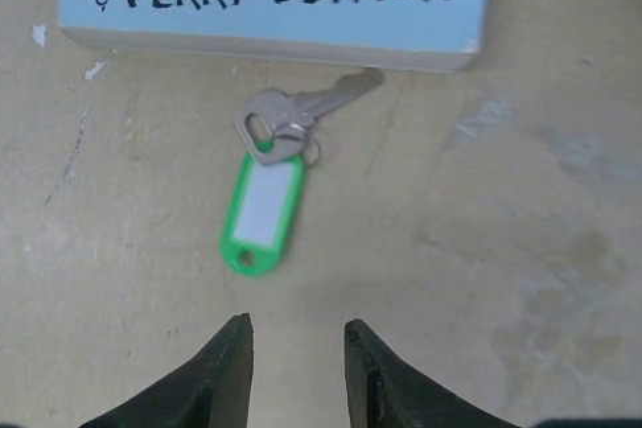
If the book were in the middle of the frame, which direction, right or left, would the camera turn to put the green tag @ (x=258, y=219) there instead? Left
To put a marker next to the green tag @ (x=258, y=219) on the side farthest from the book, should it go on the left or right of the green tag @ (x=258, y=219) in the photo? Left
Trimming the image from the top edge downward, which of the green tag @ (x=258, y=219) or the book stays visible longer? The green tag
